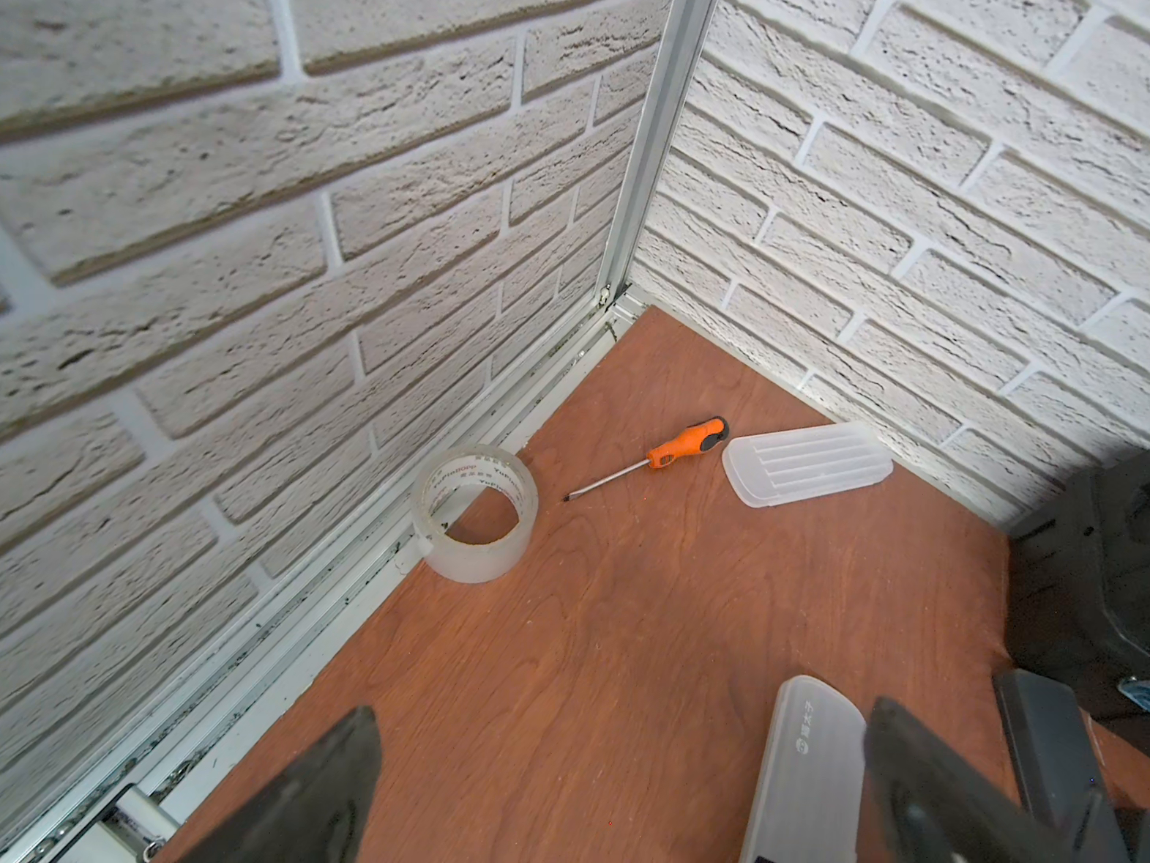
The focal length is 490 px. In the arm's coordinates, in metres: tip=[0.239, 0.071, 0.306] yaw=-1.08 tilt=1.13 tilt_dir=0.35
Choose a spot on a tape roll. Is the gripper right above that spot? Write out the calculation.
Tape roll: at (476, 513)
Where the gripper would land: (504, 799)
Offset right in the picture ≈ -0.051 m
Offset up in the picture ≈ 0.191 m
Picture right, in the arm's axes = (cos(yaw), sin(yaw)) = (cos(-1.08), sin(-1.08)) = (0.471, -0.882)
Picture up, in the arm's axes = (-sin(yaw), cos(yaw)) = (0.882, 0.471)
Move = offset right · picture right + offset up · picture up = -0.051 · (0.471, -0.882) + 0.191 · (0.882, 0.471) = (0.144, 0.135) m
Target = tip + move = (0.239, 0.071) + (0.144, 0.135) = (0.383, 0.206) m
Distance to move = √(0.144² + 0.135²) = 0.197 m
Lined up (within 0.02 m)? 0.197 ≥ 0.02, so no
